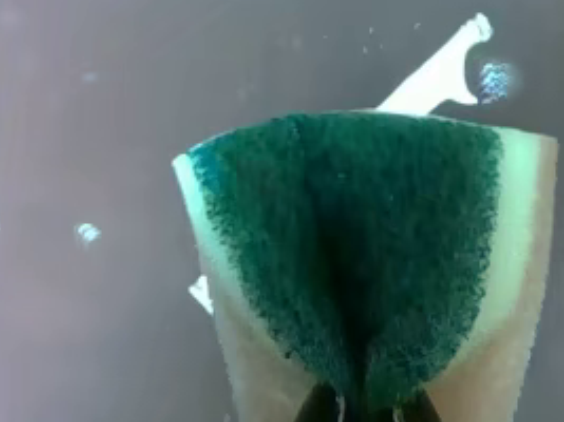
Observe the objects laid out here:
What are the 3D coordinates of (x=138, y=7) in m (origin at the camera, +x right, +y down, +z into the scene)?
(-0.033, -0.048, 0.162)

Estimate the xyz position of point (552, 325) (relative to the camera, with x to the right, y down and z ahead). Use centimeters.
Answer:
(6.2, 2.7, 15.3)

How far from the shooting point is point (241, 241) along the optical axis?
0.344 ft

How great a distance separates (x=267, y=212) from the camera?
0.10 meters

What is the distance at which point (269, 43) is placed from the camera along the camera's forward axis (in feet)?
0.52

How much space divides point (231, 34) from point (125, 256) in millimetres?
57

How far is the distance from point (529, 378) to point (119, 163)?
107mm

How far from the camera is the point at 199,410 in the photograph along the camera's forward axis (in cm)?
16.3

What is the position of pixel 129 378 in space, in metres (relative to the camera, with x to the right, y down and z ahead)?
(-0.034, 0.038, 0.165)

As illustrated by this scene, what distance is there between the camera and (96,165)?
164mm

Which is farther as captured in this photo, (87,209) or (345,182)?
(87,209)

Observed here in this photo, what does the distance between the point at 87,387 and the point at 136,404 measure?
1.2 centimetres

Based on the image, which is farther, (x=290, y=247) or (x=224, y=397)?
(x=224, y=397)

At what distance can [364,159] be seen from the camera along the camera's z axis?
0.327 feet

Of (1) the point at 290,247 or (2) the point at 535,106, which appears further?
(2) the point at 535,106

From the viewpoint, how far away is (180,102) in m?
0.16

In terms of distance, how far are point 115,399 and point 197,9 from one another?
92 mm

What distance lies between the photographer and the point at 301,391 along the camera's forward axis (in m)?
0.10

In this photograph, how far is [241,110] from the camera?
0.16 meters

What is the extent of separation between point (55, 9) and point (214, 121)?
1.78 inches

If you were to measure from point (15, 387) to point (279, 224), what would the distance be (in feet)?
0.32
